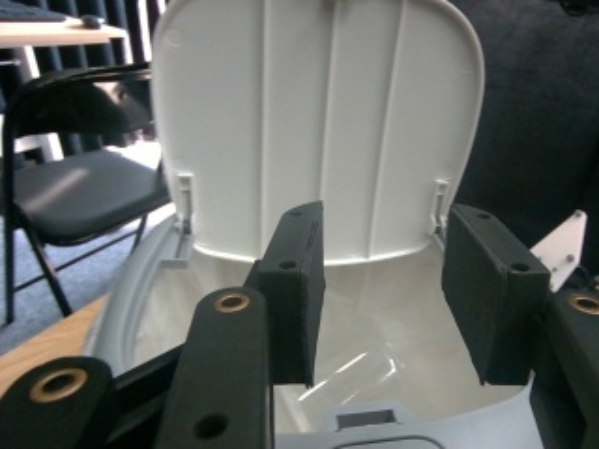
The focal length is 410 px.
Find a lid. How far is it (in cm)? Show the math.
Pixel: (319, 92)
Edges: (158, 131), (474, 131)
Size in pixels = 474 − 158 = 316 px
Actual size ≈ 16.8 cm
Depth = focal length × actual size ÷ size in pixels = 410 × 16.8 ÷ 316 = 21.8 cm
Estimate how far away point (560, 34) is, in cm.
110.1
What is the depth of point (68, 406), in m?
0.050
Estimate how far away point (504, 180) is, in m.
1.318
